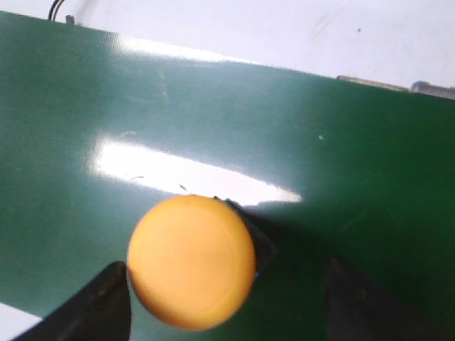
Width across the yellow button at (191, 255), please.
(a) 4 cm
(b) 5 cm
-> a
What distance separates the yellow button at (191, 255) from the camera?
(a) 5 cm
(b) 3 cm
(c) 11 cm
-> c
